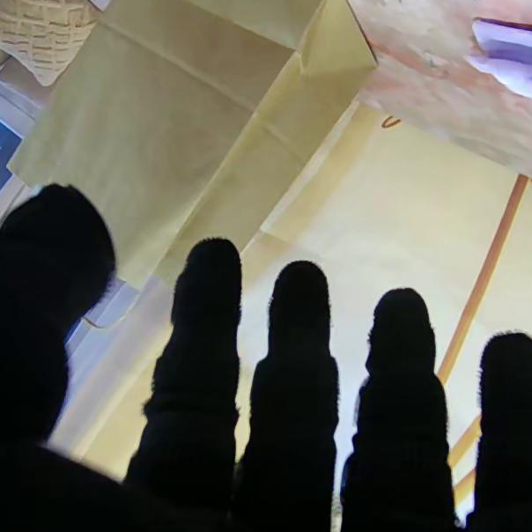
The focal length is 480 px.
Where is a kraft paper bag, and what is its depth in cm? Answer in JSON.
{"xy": [208, 85], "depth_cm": 36.9}
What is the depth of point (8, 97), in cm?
81.9
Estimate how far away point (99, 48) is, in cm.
42.9
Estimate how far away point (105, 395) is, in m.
0.593
